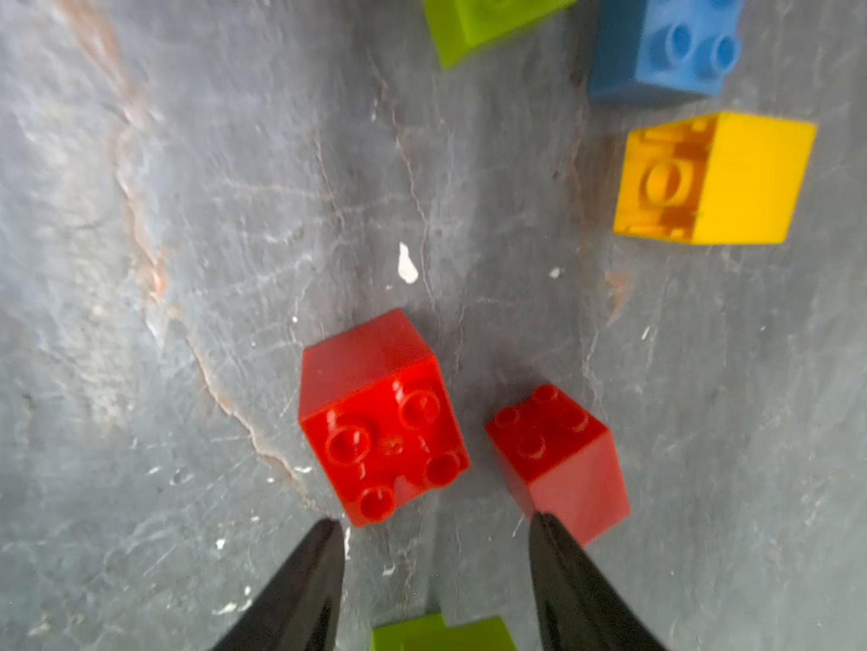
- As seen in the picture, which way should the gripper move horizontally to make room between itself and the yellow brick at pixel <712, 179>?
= left
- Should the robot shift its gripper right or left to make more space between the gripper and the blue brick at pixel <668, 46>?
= left
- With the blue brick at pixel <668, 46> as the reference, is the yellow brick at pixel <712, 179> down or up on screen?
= down
